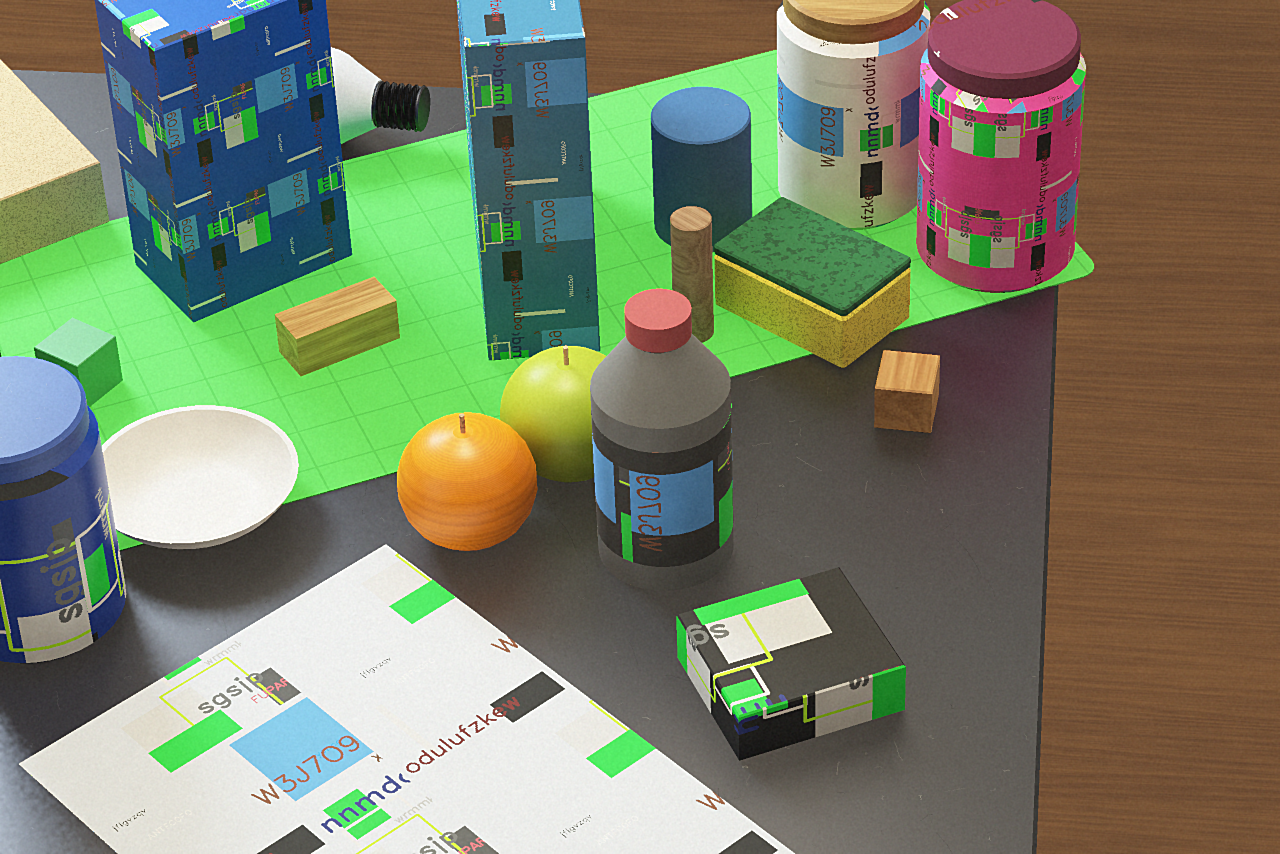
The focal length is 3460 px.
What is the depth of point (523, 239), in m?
1.70
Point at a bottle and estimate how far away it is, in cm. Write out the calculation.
Position in the image: (662, 450)
Edge pixels: (593, 442), (731, 437)
Span in pixels = sqrt((731 - 593)^2 + (442 - 437)^2) = 138 px
True span ≈ 6.3 cm
Depth = focal length * true span / span in pixels = 3460 * 6.3 / 138 = 158.0 cm
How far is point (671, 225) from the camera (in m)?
1.71
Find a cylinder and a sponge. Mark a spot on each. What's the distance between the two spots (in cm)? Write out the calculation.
Cylinder: at (702, 158), depth ≈ 177.3 cm
Sponge: at (812, 281), depth ≈ 172.6 cm
Gap in the image plane ≈ 8.4 cm
Depth gap = 177.3 - 172.6 = 4.7 cm
Distance = sqrt(gap in the image plane^2 + depth gap^2) = sqrt(8.4^2 + 4.7^2) = 9.6 cm
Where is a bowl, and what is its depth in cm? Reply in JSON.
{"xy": [197, 475], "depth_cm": 168.0}
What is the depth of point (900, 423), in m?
1.69
